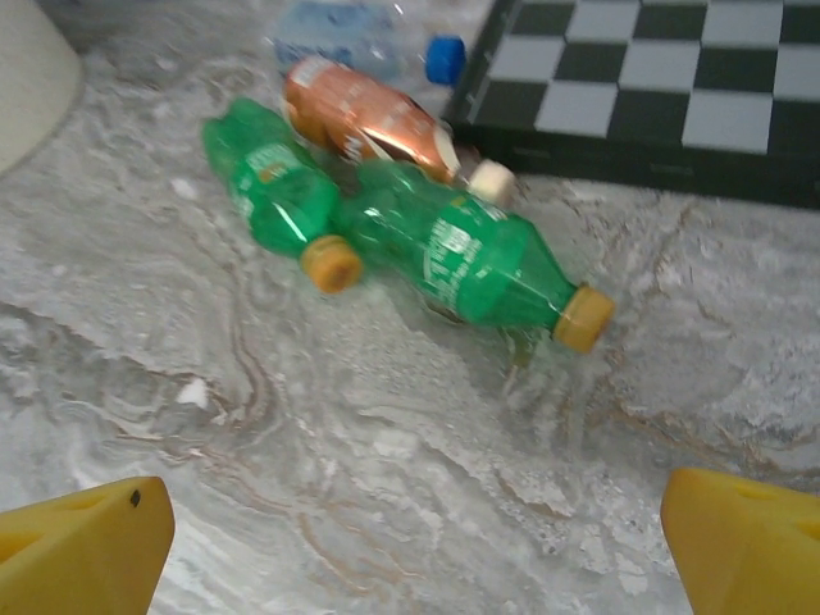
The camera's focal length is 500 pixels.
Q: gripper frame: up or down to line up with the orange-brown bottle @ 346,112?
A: up
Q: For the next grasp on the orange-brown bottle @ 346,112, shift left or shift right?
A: left
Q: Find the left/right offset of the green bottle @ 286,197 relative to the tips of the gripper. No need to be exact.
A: left 7 cm
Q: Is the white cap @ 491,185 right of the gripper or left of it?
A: right
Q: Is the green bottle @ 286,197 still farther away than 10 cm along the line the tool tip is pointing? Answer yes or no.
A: yes
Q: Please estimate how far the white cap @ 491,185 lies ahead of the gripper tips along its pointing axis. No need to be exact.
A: 23 cm
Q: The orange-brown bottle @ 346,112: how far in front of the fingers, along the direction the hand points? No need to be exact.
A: 27 cm
